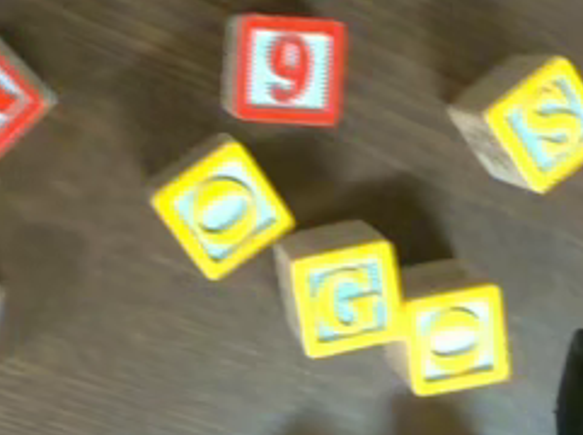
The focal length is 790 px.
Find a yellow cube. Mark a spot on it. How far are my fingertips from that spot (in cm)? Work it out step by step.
Where the fingertips would meet: pixel (210, 392), depth ≈ 9.5 cm
Yellow cube: pixel (221, 209), depth ≈ 22.7 cm
Forward = object depth - fingertip depth = 22.7 - 9.5 = 13.2 cm
Right of the fingertips ≈ 0.2 cm
Down from the fingertips ≈ -0.6 cm
Total distance = √(forward² + right² + down²) = √(13.2² + 0.2² + (-0.6)²) = 13.2 cm
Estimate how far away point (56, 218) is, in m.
0.253
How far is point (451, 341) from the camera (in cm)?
23.7
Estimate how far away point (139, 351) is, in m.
0.259
